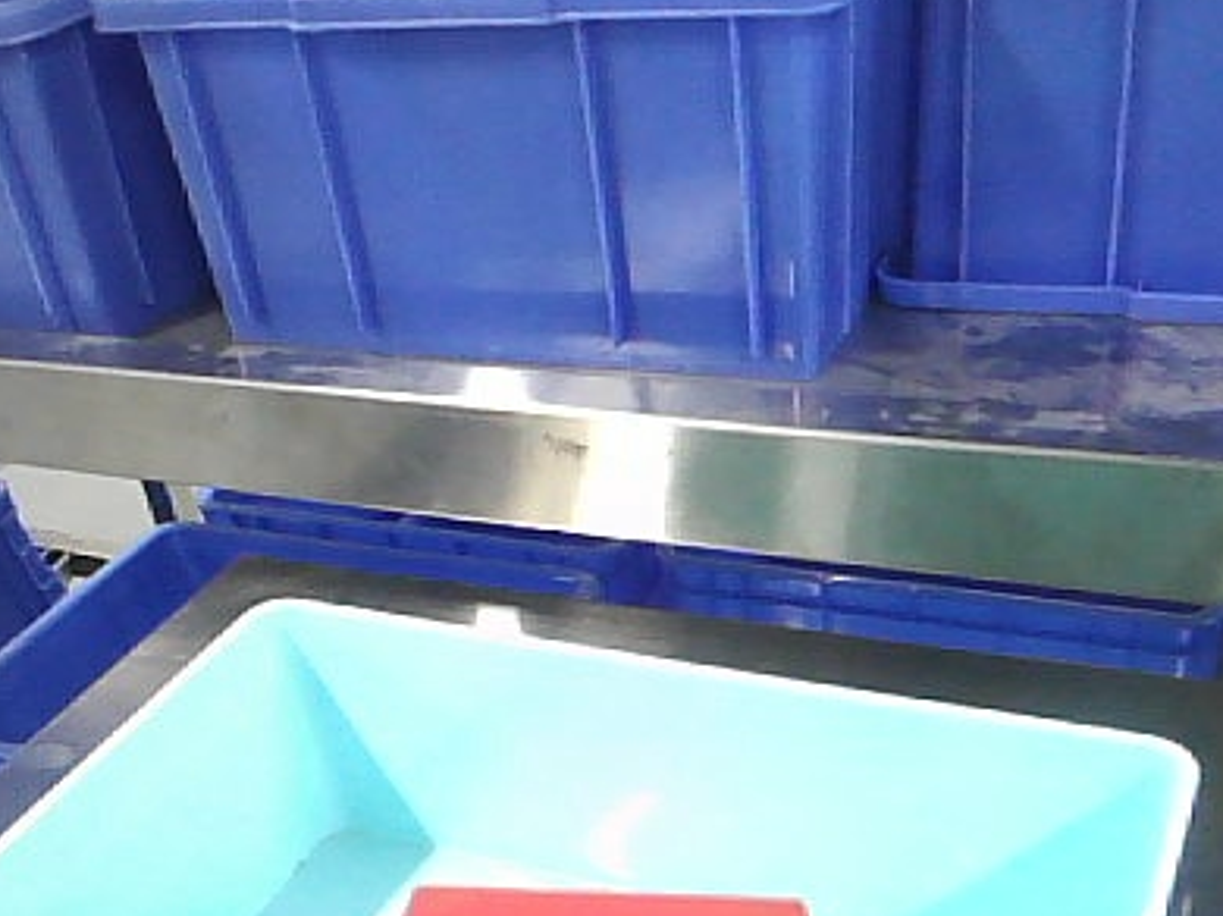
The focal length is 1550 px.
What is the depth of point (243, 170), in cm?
72.0
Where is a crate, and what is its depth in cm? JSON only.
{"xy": [497, 167], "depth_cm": 66.9}
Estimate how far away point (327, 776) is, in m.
0.57
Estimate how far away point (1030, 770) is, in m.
0.44
